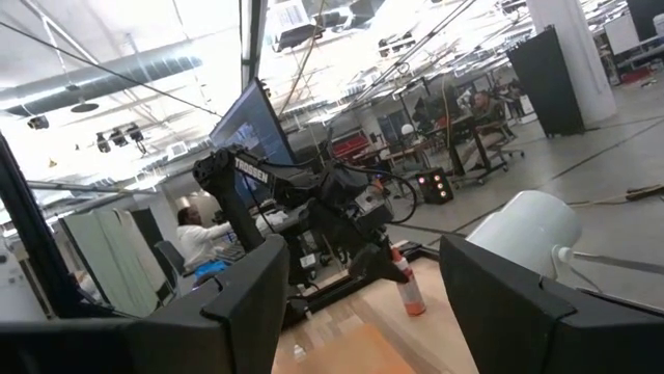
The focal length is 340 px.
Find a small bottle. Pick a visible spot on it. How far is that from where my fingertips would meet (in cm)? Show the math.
Where the fingertips would meet: at (365, 246), depth ≈ 10.9 cm
Small bottle: at (409, 289), depth ≈ 58.3 cm
Forward = object depth - fingertip depth = 58.3 - 10.9 = 47.4 cm
Right of the fingertips ≈ 12.1 cm
Down from the fingertips ≈ 15.5 cm
Distance = √(forward² + right² + down²) = √(47.4² + 12.1² + 15.5²) = 51.3 cm
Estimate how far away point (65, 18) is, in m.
3.173
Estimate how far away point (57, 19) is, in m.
3.148
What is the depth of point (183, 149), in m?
4.796
